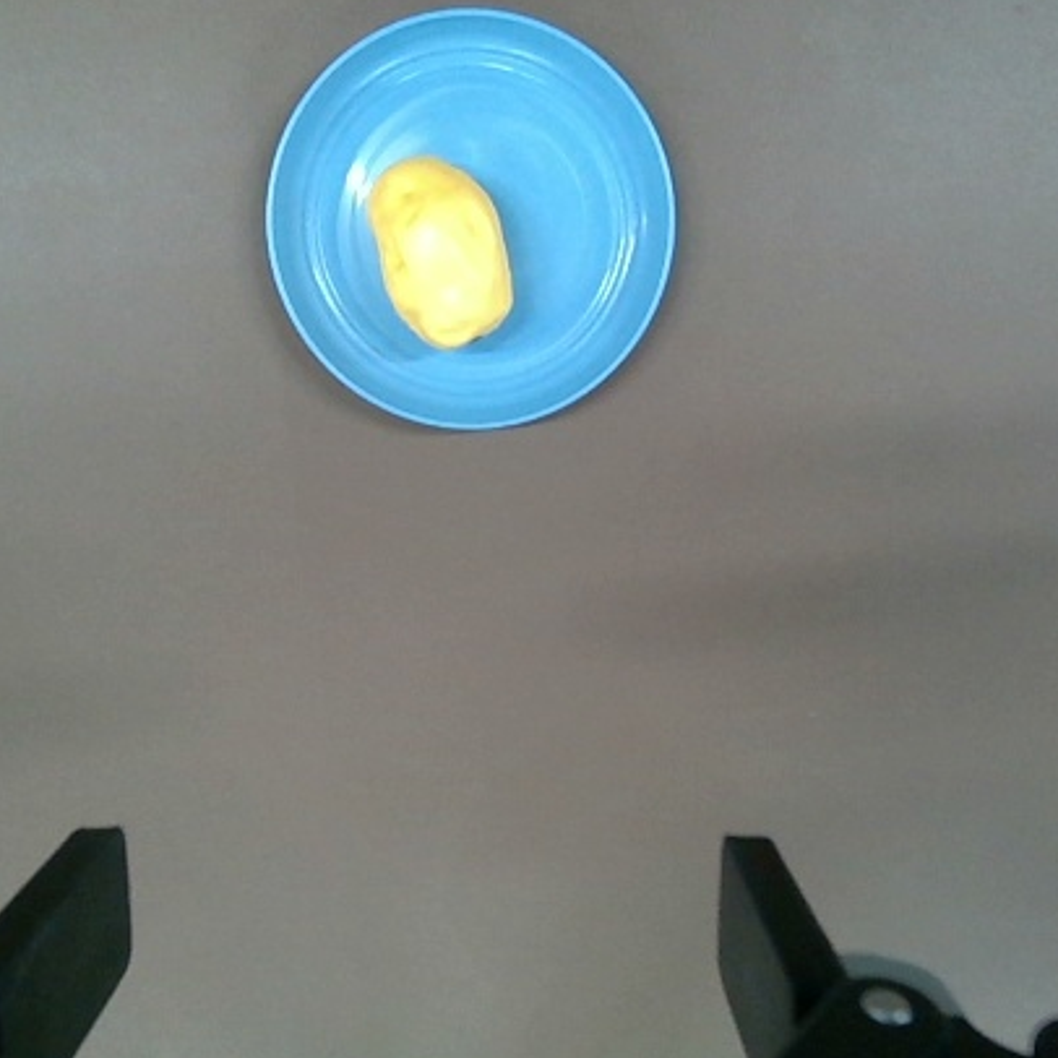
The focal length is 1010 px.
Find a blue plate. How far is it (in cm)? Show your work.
Location: (483, 89)
Edge pixels: (470, 11), (470, 428)
Apparent span = 428 - 11 = 417 px
Actual span ≈ 20.1 cm
Depth = focal length * actual span / apparent span = 1010 * 20.1 / 417 = 48.7 cm
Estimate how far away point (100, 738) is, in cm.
56.3
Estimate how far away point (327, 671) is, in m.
0.558
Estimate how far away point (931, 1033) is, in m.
0.100
